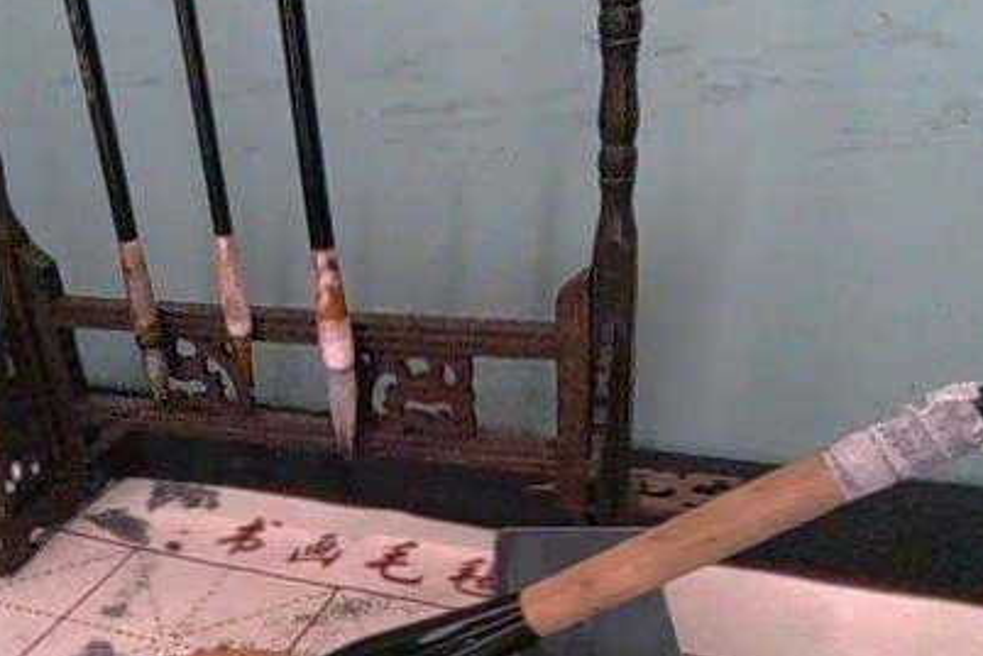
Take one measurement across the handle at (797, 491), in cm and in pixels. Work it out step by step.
Actual span ~ 11.3 cm
Endpoints: (526, 615), (980, 409)
Span in pixels = sqrt((980 - 526)**2 + (615 - 409)**2) = 499 px
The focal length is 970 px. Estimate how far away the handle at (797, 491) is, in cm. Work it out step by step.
Depth = focal length * actual span / span in pixels = 970 * 11.3 / 499 = 22.0 cm
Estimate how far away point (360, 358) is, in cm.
36.0
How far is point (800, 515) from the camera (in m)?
0.22
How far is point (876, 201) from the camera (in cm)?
38.1
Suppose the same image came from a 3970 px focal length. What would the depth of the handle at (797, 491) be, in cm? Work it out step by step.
Depth = focal length * actual span / span in pixels = 3970 * 11.3 / 499 = 89.9 cm
